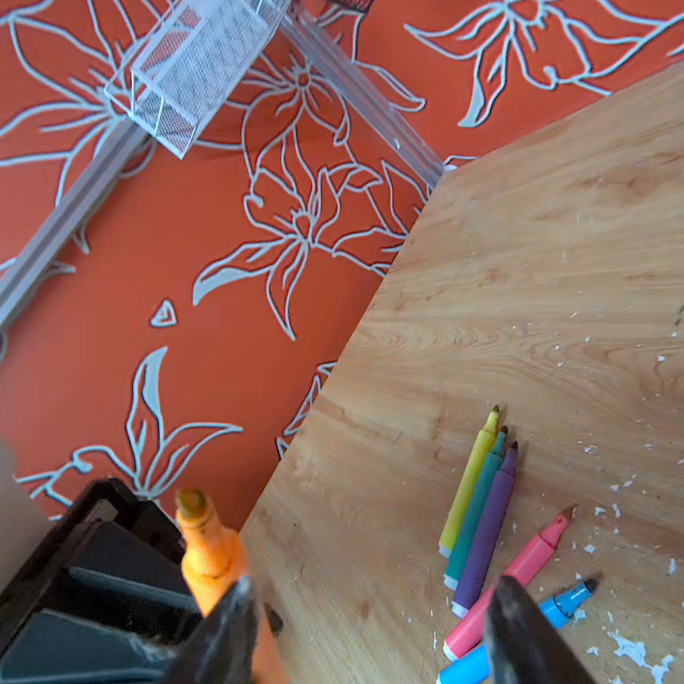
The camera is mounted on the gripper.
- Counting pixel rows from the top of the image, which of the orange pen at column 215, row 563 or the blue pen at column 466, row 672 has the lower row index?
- the orange pen
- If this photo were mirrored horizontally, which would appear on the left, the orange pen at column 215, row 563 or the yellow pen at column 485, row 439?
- the yellow pen
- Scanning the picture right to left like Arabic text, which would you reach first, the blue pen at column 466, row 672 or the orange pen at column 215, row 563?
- the blue pen
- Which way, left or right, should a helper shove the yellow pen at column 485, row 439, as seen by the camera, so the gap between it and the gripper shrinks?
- left
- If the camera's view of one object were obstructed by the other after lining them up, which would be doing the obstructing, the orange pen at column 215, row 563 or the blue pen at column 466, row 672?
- the orange pen
